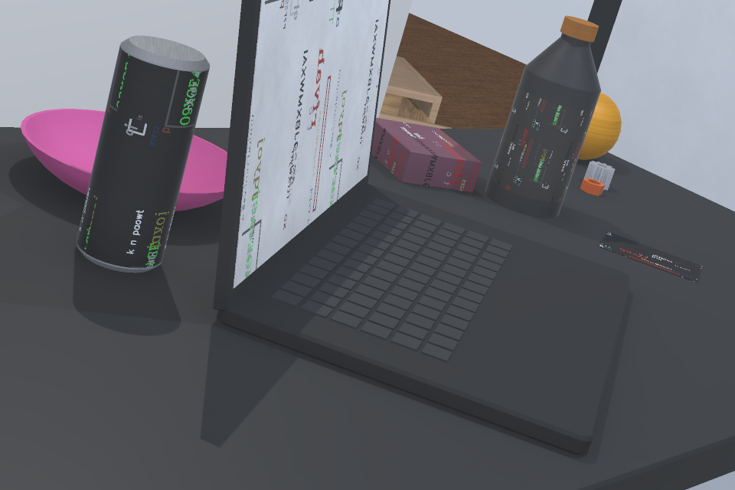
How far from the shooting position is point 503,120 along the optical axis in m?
5.197

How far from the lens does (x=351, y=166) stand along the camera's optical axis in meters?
1.028

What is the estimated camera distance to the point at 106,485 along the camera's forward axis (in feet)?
1.970

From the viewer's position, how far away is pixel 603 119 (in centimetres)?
139.7

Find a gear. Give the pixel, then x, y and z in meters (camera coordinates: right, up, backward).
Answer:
(600, 173), at (0.226, 0.069, -1.336)

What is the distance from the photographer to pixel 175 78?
78.4 cm

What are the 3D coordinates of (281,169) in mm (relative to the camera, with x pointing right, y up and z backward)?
(-53, 46, -845)

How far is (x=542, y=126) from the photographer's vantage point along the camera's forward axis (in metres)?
1.161

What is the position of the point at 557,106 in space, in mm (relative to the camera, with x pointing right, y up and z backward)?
(159, 116, -1154)

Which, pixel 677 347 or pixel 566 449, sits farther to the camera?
pixel 677 347

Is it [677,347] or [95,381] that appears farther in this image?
[677,347]

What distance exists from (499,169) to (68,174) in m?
0.431

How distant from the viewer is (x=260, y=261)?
2.750 ft

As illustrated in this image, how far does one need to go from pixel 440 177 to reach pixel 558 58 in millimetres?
141

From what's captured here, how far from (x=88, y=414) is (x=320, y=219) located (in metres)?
0.344

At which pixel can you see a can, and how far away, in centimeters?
(142, 153), 79.6 centimeters

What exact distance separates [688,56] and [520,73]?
475.0 cm

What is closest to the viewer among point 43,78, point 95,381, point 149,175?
point 95,381

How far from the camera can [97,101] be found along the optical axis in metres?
1.416
